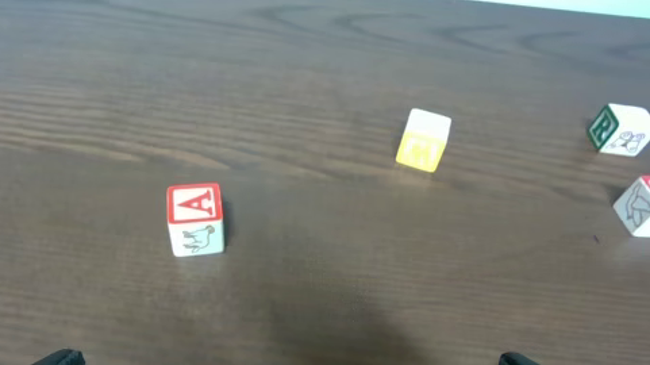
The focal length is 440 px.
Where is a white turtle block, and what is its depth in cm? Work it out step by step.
Location: (623, 129)
Opposite edges: (619, 154), (626, 106)
Size in the image = sqrt((626 - 619)^2 + (154 - 106)^2) = 49 px
Physical size: about 3.8 cm
Distance = focal length * physical size / size in the image = 440 * 3.8 / 49 = 34.1 cm
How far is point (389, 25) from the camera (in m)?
0.481
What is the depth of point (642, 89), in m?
0.434
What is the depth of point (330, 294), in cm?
25.2
